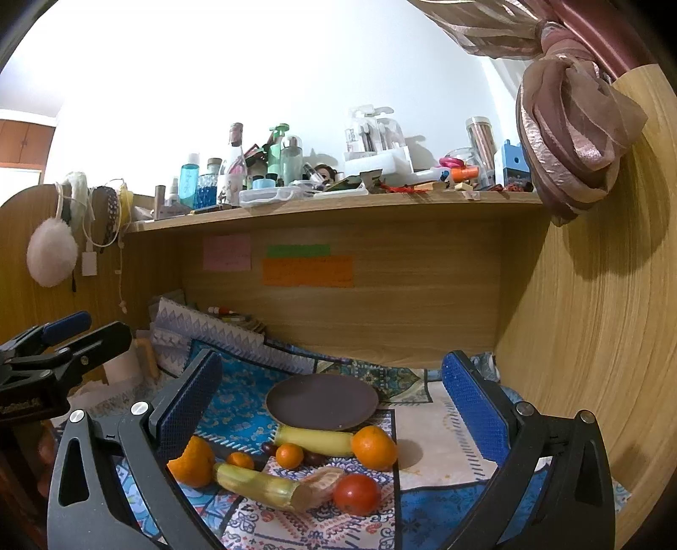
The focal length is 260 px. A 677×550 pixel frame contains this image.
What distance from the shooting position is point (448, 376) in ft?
0.321

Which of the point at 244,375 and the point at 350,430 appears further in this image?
the point at 244,375

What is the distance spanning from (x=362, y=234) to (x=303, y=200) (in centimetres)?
22.3

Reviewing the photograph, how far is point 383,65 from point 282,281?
0.589 metres

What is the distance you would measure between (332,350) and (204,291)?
36.4 centimetres

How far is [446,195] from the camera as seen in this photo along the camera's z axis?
28.0cm

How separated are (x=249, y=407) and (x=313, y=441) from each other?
0.569ft

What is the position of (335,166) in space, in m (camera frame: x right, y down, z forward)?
(0.008, -0.247, 0.534)

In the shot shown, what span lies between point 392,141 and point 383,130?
0.090 feet

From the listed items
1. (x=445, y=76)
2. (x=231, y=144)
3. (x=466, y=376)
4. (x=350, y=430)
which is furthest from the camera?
(x=445, y=76)

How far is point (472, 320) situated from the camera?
486 mm

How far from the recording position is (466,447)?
27.6 centimetres

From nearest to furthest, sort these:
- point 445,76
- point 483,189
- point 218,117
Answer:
point 483,189 → point 445,76 → point 218,117

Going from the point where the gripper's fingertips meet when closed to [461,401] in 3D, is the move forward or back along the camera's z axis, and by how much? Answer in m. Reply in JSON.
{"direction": "back", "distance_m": 0.045}

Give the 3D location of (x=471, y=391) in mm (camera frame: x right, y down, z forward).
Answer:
(50, 40, 77)

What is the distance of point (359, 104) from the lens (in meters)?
0.501

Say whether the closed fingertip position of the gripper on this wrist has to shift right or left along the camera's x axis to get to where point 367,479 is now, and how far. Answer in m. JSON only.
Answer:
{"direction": "right", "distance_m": 0.036}

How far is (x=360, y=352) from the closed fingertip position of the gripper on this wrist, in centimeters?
44.4

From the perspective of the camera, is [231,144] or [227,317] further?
[227,317]

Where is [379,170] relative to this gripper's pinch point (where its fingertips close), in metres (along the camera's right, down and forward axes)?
(0.057, -0.168, 0.162)

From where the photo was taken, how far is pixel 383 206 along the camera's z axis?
0.304m

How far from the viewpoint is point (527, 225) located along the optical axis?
1.088 ft

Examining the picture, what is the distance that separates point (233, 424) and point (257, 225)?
1.158ft

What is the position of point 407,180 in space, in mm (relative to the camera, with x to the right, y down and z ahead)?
(103, -137, 328)

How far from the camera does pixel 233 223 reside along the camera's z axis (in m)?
0.402

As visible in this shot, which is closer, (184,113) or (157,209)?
(157,209)

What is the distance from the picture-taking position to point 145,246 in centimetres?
50.1
